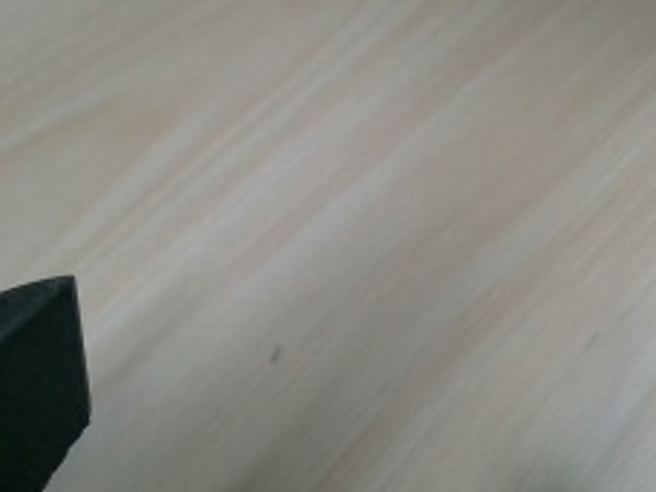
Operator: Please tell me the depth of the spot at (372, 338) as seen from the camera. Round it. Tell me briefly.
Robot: The distance from the camera to the spot at (372, 338) is 14 cm.
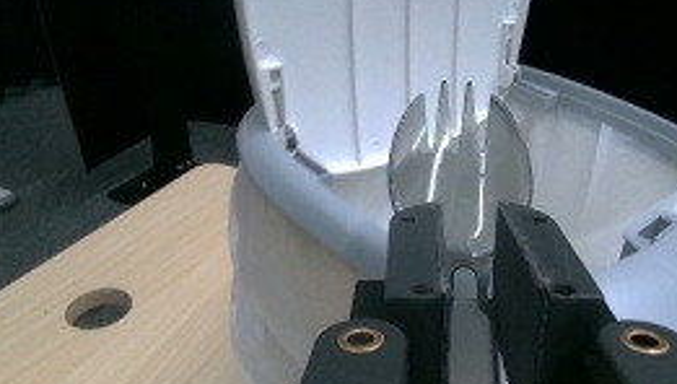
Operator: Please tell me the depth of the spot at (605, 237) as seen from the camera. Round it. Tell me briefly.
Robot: The distance from the camera to the spot at (605, 237) is 27 cm.
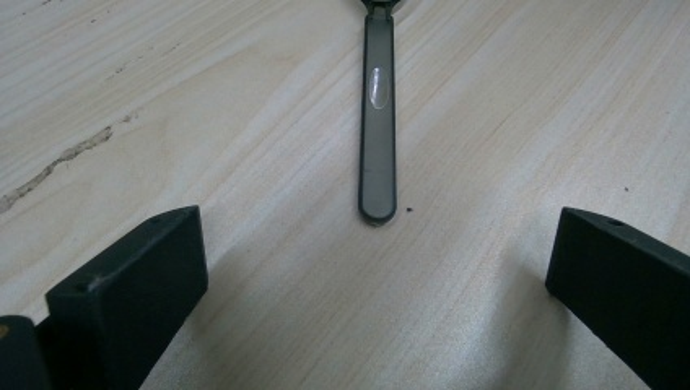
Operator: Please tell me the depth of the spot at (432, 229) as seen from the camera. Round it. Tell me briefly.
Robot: The distance from the camera to the spot at (432, 229) is 11 cm.
